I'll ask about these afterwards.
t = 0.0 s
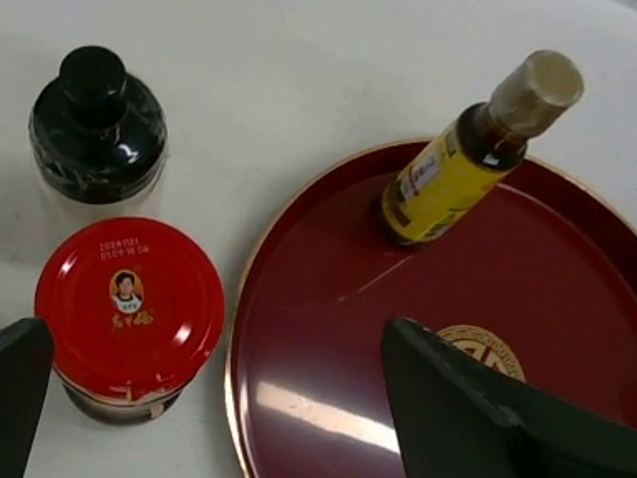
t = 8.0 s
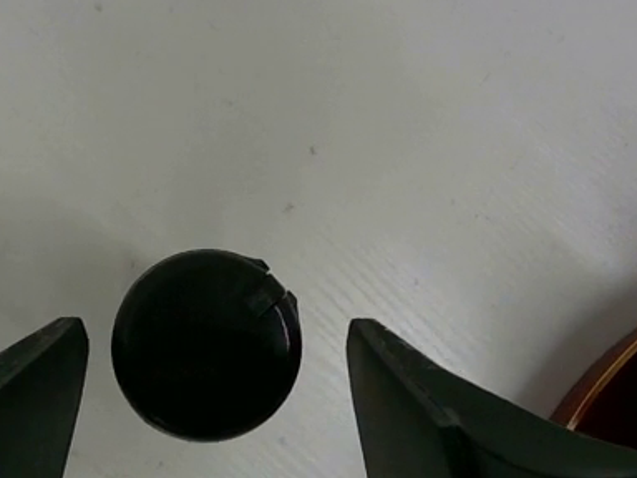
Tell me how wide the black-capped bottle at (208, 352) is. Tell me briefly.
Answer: 1.6 inches wide.
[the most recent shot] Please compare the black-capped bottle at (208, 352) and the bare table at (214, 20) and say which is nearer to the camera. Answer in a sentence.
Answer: The black-capped bottle is closer.
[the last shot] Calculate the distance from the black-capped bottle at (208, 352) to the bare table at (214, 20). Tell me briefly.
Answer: Straight line: 6.3 inches.
